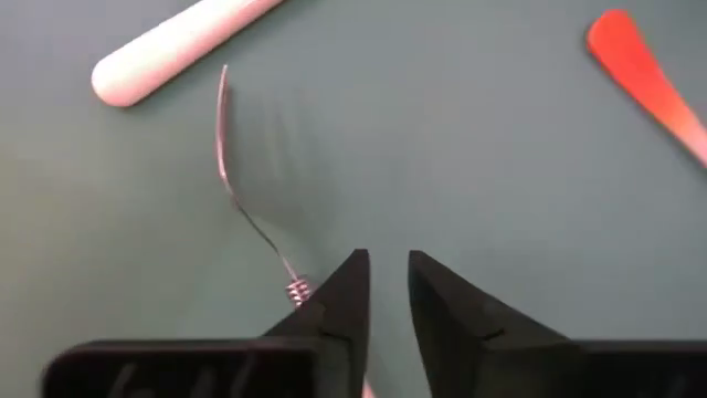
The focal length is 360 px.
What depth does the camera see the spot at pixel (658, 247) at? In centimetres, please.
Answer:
The spot at pixel (658, 247) sits about 14.3 cm away.
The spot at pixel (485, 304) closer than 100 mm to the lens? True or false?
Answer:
True.
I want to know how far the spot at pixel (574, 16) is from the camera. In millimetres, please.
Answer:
It's about 143 mm away.
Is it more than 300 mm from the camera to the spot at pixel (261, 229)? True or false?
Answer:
False.
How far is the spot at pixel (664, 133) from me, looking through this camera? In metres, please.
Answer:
Estimated at 0.144 m.
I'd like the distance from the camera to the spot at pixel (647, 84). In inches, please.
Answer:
Around 5.7 in.
